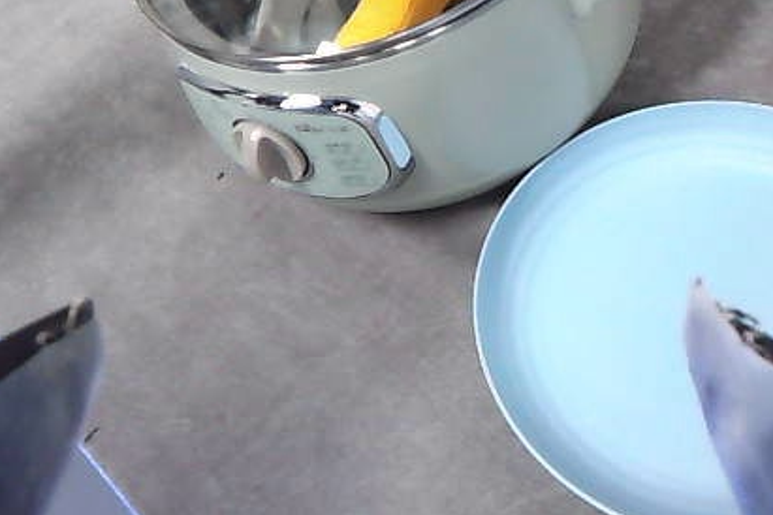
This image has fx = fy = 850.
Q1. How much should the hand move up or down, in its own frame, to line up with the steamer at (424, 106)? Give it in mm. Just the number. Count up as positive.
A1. -38

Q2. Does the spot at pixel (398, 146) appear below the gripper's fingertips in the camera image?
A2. no

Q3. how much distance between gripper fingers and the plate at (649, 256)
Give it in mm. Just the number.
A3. 288

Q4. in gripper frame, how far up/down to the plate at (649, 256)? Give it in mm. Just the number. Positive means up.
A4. -114

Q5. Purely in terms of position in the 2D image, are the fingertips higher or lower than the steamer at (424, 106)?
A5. lower

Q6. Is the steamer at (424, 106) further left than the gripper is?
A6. no

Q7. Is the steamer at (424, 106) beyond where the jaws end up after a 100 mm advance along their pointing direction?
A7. yes

